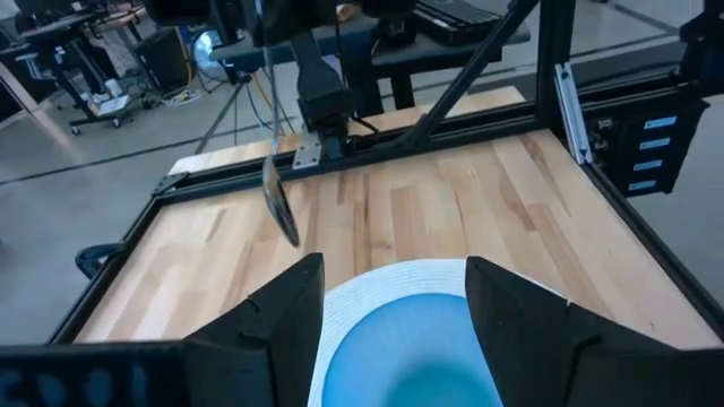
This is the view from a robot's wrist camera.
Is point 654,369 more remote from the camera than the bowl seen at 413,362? No
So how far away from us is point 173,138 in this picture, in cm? 341.8 cm
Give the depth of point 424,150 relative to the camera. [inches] 25.3 in
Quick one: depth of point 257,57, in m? 1.022 m
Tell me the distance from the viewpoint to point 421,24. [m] 0.897 m
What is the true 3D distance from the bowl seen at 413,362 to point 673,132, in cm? 63.0 cm
